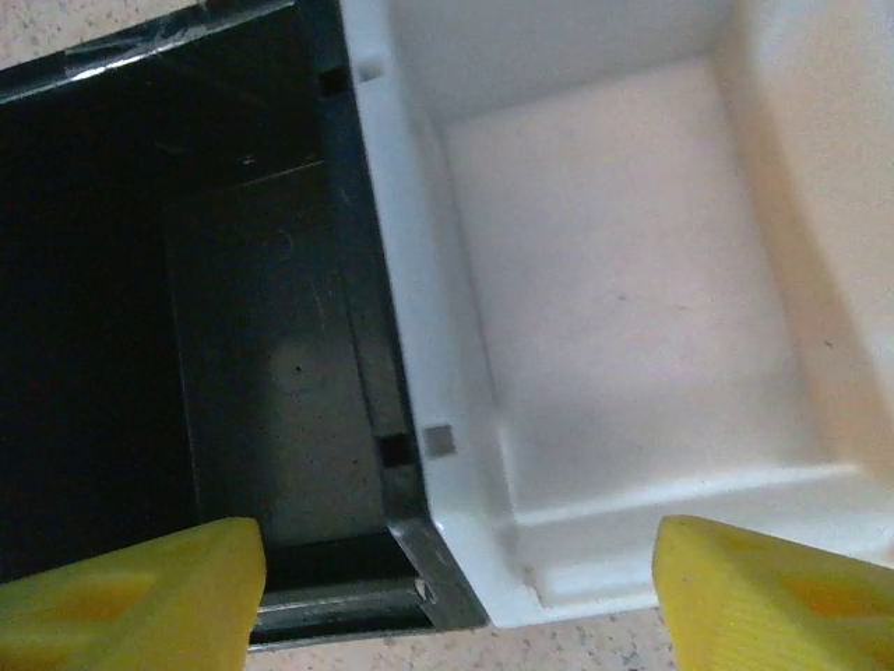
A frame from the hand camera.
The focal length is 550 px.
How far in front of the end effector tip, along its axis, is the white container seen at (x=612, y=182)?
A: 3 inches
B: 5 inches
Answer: B
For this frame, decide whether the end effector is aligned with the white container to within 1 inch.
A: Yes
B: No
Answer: B
